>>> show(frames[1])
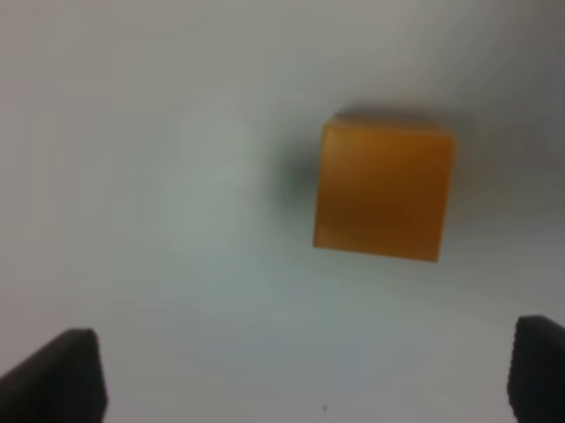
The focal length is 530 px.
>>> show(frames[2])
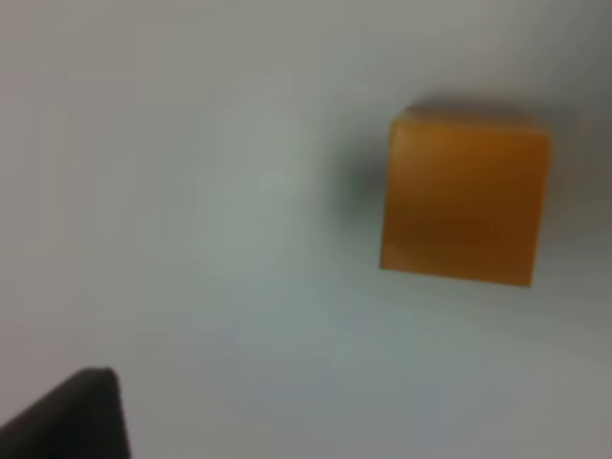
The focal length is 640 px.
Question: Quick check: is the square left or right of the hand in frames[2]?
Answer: right

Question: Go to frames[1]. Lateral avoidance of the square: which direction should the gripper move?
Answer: left

